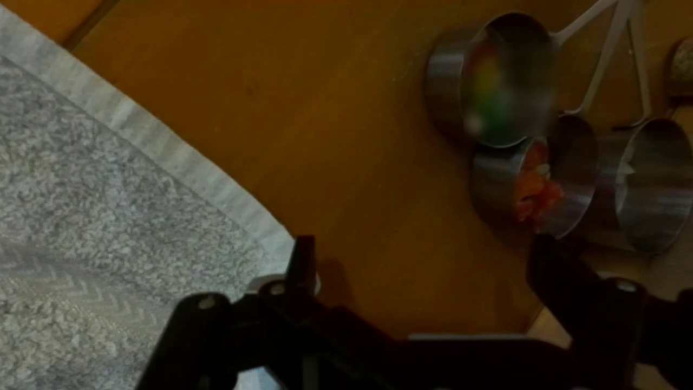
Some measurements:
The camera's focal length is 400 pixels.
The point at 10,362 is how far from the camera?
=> 14 centimeters
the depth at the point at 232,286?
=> 17 centimeters
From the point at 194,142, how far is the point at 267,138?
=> 3 centimeters
